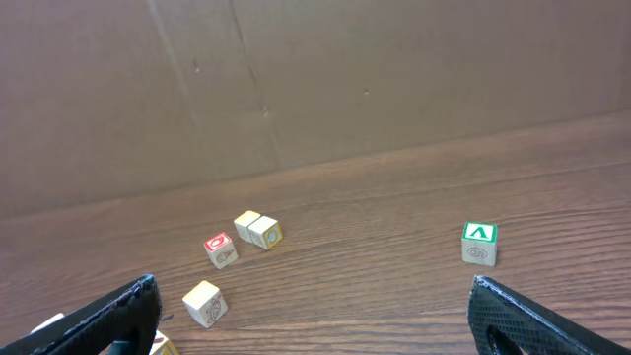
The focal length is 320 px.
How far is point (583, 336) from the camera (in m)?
0.06
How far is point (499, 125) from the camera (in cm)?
56.6
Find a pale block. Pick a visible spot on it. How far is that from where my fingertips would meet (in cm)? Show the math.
Where the fingertips would meet: pixel (312, 293), depth ≈ 9.5 cm
Pale block: pixel (204, 302), depth ≈ 32.4 cm
Forward = object depth − fingertip depth = 32.4 − 9.5 = 22.9 cm
Right of the fingertips ≈ -11.0 cm
Down from the fingertips ≈ 9.3 cm
Straight-line distance = √(forward² + right² + down²) = √(22.9² + (-11.0)² + 9.3²) = 27.1 cm
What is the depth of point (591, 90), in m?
0.53
